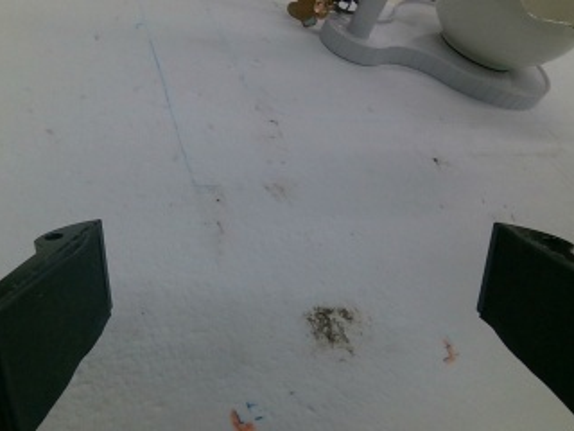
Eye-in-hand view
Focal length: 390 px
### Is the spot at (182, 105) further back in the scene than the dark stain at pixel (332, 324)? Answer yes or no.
yes

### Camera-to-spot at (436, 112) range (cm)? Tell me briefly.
I'd say 31.9 cm.

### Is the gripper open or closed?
It is open.

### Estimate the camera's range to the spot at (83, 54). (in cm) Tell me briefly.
Its depth is about 21.8 cm.

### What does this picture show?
It shows a robot gripper's two dark jaws over a marked white surface, with a few objects at the far edge.

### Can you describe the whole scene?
Two dark gripper jaws reach in from the left and right over a white surface with dark smudges, orange marks and a thin blue line. At the top right, a pale rounded bowl-like object sits on a grey base with a wavy edge. Next to the base, at the top edge of the picture, are a small brown object and something shiny.

